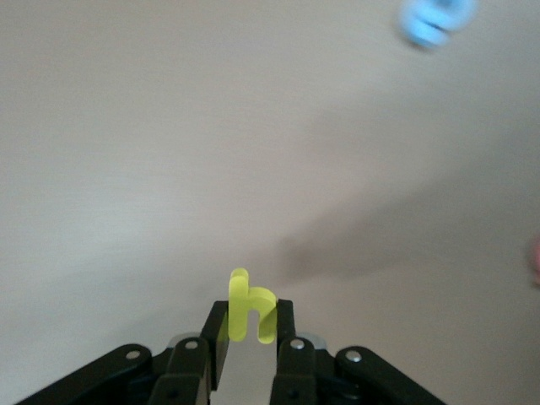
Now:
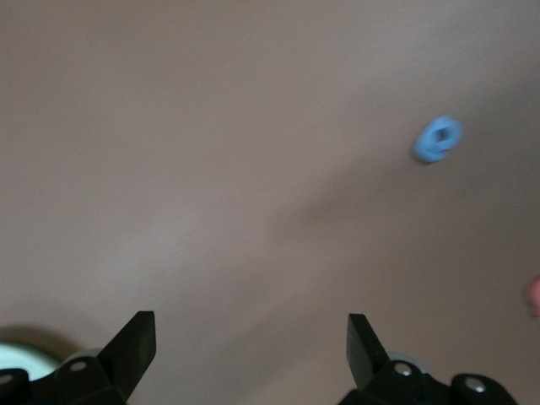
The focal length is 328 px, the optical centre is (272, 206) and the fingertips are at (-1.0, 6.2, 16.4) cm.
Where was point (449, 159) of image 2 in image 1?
[453, 48]
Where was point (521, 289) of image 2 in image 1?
[524, 248]
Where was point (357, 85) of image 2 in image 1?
out of view
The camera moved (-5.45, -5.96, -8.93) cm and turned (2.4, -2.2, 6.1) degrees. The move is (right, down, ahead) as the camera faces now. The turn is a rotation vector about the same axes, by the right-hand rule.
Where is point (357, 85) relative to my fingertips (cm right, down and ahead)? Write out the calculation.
In image 1: out of view, so can't triangulate
Depth by eye: about 26.9 cm
Right of the camera = (x - centre x) * depth / focal length = (357 - 272) * 26.9 / 328 = 7.0 cm
Down from the camera = (y - centre y) * depth / focal length = (85 - 206) * 26.9 / 328 = -9.9 cm
Offset = (right, down, depth) - fingertips = (7.0, -9.9, 26.9) - (-1.0, 6.2, 16.4) = (8.0, -16.1, 10.5) cm
Between the fingers? no
